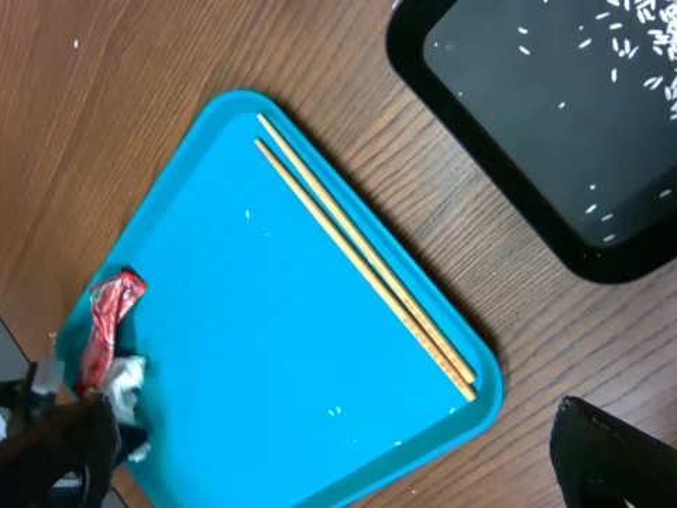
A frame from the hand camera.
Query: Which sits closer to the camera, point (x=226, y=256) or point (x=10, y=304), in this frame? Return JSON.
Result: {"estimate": "point (x=226, y=256)"}
